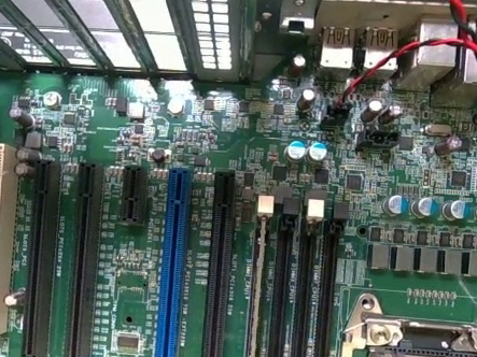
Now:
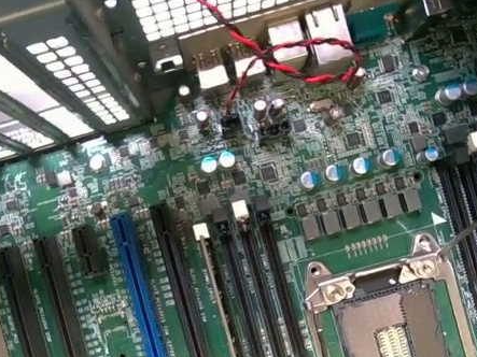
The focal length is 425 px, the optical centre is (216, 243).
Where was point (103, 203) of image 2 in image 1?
[167, 152]
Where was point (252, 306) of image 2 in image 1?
[286, 317]
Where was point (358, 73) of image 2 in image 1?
out of view
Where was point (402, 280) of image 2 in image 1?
[456, 346]
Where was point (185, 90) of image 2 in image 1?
[301, 62]
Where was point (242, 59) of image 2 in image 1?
[375, 50]
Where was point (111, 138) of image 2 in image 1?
[200, 85]
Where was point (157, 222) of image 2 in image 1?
[220, 191]
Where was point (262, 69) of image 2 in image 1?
[393, 67]
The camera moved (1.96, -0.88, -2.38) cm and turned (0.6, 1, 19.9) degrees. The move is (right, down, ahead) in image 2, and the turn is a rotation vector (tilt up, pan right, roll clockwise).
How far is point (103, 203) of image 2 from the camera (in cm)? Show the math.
Same point in image 1: (167, 152)
Lens distortion: small
Without the rotation = (167, 152) rotated by (-0.6, -1, -19.9) degrees = (132, 180)
Disparity in x = 132 - 103 = 29 px
Pixels from centre = 132 - 216 = -84 px
Depth = (focal length * move right - pixels from centre * move ahead) / disparity = (425 * 1.96 - (-84) * (-2.38)) / 29 = (833 - 199.92) / 29 = 633.08 / 29 = 21.8 cm
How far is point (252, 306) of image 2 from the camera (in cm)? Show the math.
Same point in image 1: (286, 317)
Lens distortion: small
Without the rotation = (286, 317) rotated by (-0.6, -1, -19.9) degrees = (300, 294)
Disparity in x = 300 - 252 = 48 px
Pixels from centre = 300 - 216 = 84 px
Depth = (focal length * move right - pixels from centre * move ahead) / disparity = (425 * 1.96 - 84 * (-2.38)) / 48 = (833 - (-199.92)) / 48 = 1032.92 / 48 = 21.5 cm
